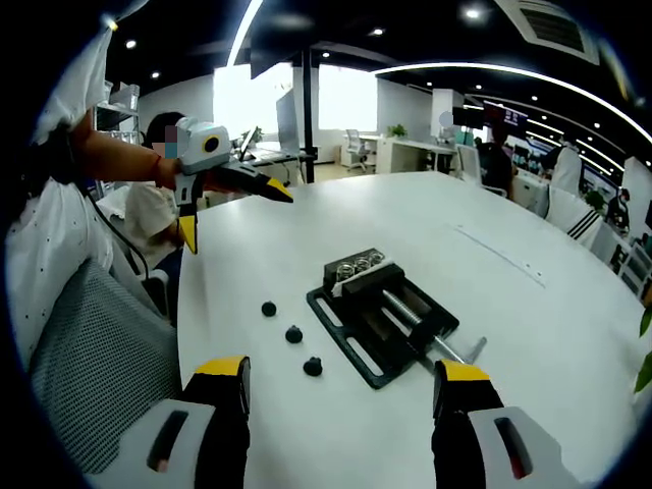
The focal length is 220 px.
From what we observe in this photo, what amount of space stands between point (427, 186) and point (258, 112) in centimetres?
413.4

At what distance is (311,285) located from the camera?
304 millimetres

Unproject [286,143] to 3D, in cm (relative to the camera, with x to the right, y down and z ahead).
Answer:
(-20.7, -48.6, 80.8)

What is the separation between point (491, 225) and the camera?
494 millimetres

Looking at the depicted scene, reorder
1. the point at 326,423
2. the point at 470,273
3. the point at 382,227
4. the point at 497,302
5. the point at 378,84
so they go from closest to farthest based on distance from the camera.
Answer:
the point at 326,423, the point at 497,302, the point at 470,273, the point at 382,227, the point at 378,84

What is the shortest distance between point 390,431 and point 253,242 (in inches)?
15.09

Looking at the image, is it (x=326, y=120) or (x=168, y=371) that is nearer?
(x=168, y=371)

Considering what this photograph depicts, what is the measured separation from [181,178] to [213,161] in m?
0.054

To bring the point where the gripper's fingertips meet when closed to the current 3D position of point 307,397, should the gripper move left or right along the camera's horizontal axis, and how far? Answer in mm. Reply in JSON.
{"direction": "left", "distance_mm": 31}

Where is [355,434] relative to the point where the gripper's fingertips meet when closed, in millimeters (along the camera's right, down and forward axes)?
(13, 91, 15)

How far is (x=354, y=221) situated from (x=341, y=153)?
471.3 centimetres

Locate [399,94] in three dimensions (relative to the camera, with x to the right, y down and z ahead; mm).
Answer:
(1696, -4326, 4324)

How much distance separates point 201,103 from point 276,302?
4.689 metres

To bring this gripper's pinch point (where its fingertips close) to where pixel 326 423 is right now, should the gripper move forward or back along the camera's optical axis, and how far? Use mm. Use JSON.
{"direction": "forward", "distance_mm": 25}

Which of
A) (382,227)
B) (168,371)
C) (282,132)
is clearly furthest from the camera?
(282,132)

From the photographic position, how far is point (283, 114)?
743 millimetres

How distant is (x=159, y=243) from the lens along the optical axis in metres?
0.684

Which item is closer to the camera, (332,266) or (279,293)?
(332,266)

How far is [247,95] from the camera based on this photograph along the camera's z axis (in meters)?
3.086

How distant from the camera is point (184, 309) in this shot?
252 mm

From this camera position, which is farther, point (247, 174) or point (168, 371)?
point (247, 174)

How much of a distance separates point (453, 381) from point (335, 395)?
0.377ft

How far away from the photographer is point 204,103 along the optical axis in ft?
9.203

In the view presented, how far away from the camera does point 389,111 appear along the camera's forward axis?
14.739 ft

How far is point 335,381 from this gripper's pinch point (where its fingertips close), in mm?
85

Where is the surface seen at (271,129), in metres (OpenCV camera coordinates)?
(-1.283, -2.564, 3.647)

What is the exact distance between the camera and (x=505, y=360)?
0.180 metres
